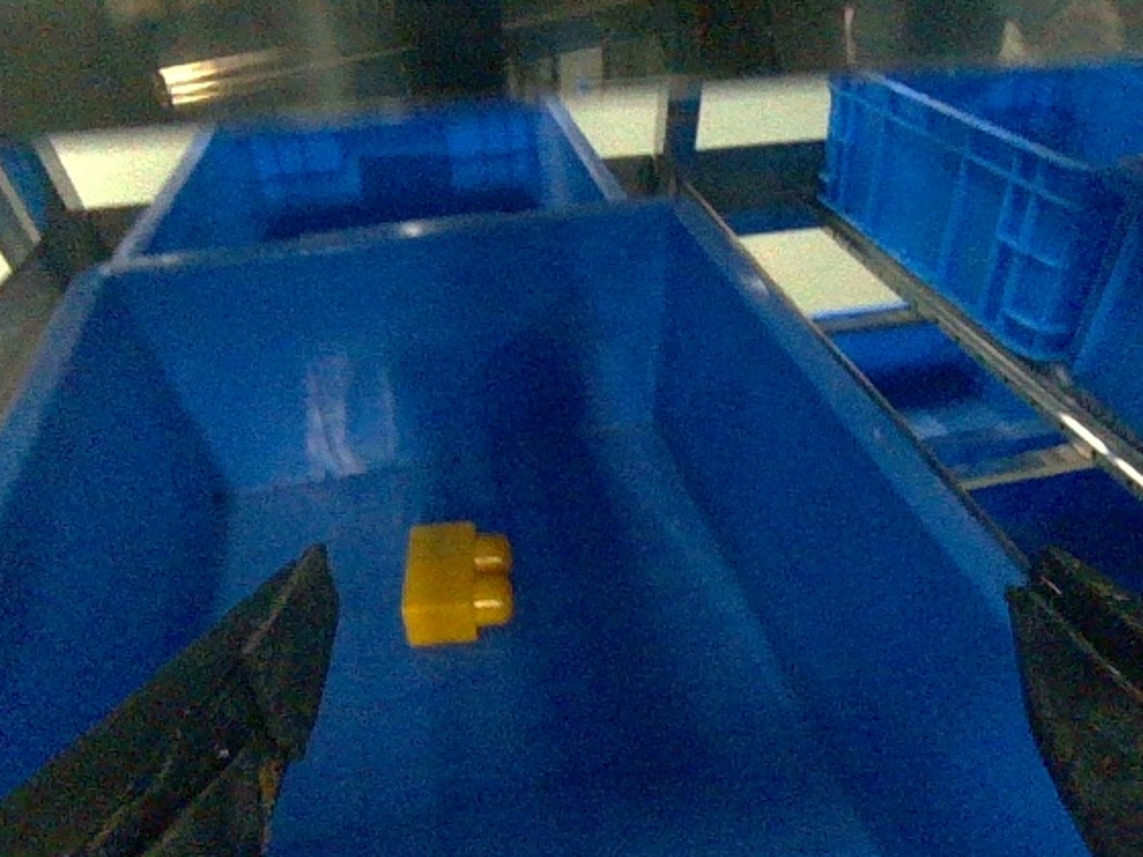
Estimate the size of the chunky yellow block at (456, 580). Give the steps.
Real span ~ 7.3 cm
Opposite edges: (454, 523), (459, 643)
Span in pixels = sqrt((459 - 454)**2 + (643 - 523)**2) = 120 px
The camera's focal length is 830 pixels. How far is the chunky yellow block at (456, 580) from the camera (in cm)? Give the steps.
Distance from the camera = focal length * real span / span in pixels = 830 * 7.3 / 120 = 50.5 cm
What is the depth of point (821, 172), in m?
1.001
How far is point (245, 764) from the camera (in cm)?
8.1
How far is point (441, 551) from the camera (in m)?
0.486
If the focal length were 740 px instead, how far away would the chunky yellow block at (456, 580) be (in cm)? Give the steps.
Distance from the camera = focal length * real span / span in pixels = 740 * 7.3 / 120 = 45.0 cm
